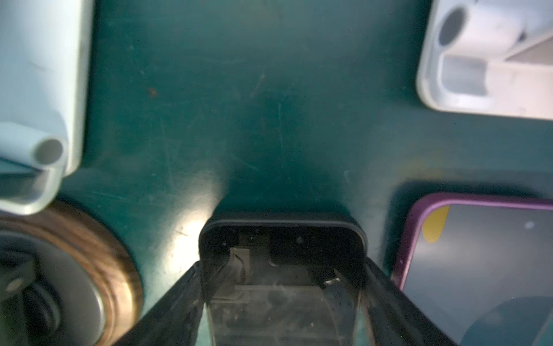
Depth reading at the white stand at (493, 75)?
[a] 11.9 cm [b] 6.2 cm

[b] 6.2 cm

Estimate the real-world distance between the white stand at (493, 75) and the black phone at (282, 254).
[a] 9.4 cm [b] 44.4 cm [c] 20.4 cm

[a] 9.4 cm

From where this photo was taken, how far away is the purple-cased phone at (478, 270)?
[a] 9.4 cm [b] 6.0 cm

[a] 9.4 cm

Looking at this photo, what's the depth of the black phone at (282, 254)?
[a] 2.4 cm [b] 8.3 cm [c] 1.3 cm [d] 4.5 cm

[b] 8.3 cm

